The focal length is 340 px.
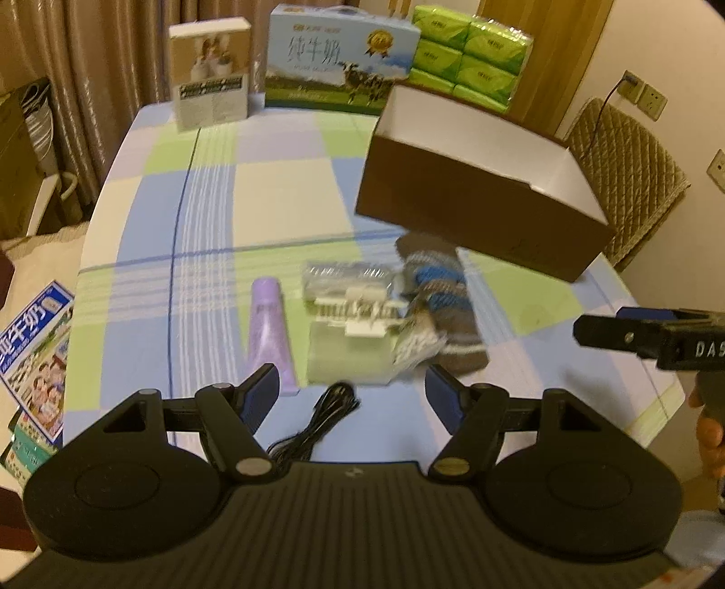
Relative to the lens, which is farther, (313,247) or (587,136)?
(587,136)

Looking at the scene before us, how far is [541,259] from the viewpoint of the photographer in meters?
0.405

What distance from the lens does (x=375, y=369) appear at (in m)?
0.284

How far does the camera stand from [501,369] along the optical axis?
322 millimetres

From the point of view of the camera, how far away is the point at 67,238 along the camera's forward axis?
2.008ft

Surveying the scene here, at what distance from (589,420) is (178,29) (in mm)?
645

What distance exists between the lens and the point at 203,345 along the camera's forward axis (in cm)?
28.7

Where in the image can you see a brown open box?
[476, 204]

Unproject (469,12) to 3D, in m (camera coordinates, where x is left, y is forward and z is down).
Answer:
(-0.280, 0.577, -0.667)

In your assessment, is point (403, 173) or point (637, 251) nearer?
point (403, 173)

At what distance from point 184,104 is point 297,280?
382 mm

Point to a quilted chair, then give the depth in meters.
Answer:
[630,168], 0.670 meters

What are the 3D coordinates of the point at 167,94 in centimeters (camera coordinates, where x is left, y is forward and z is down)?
(80.3, 111.6, -83.5)

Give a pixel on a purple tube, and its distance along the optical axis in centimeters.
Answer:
(268, 326), 28.8 centimeters

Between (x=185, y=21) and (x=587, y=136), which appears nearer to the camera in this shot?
(x=587, y=136)

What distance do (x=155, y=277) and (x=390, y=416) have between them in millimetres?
276

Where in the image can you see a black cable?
(317, 426)

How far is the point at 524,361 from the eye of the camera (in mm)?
332

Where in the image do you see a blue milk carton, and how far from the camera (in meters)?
[340,55], 0.503 meters

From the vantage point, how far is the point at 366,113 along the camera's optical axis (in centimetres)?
61.1

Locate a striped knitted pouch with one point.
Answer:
(447, 295)

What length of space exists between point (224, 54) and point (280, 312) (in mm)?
433

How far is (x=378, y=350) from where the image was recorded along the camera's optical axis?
285 millimetres
